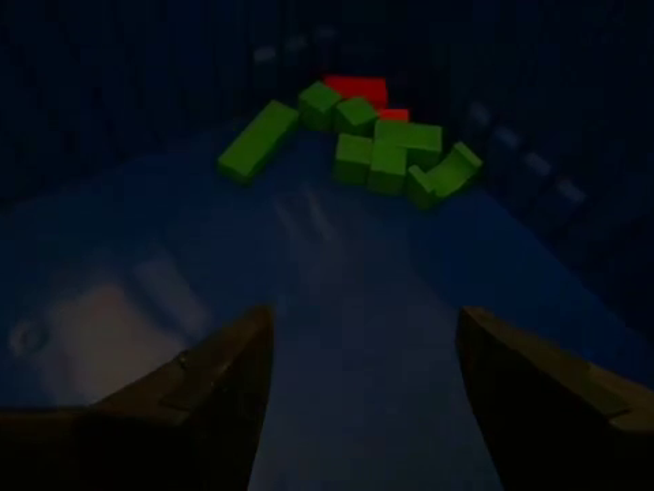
If you walked around to the far side and faced the camera, would the green block near (243,161) be on your left or right relative to the greenish rectangular block near (352,168)?
Right
Seen from the camera, does reaching the green block near (243,161) from its left put the hand between the red block near (367,87) and the green block near (243,161)?
No
